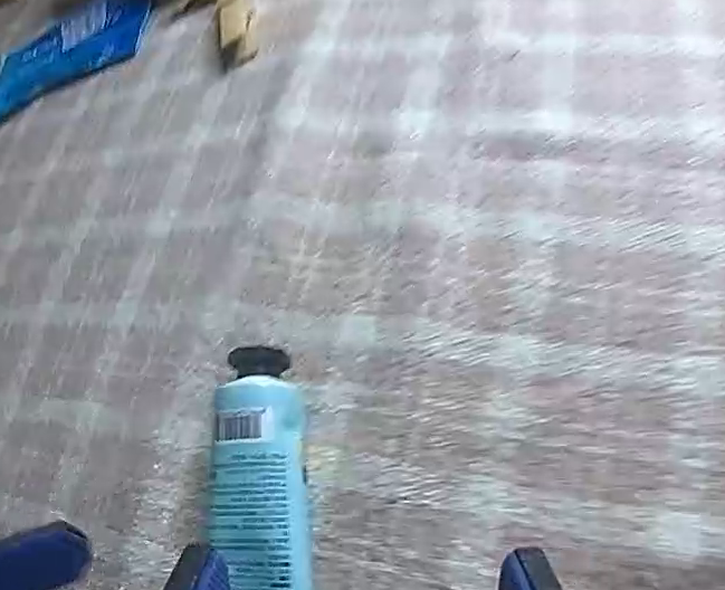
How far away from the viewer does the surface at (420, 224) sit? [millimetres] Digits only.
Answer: 206
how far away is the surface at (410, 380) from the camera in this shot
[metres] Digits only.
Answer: 0.183
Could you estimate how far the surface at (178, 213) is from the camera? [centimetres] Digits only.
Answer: 25.2
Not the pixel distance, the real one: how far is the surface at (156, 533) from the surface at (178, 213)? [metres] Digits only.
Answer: 0.119
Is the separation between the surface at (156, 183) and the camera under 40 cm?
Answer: yes
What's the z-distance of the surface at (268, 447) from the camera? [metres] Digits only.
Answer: 0.171
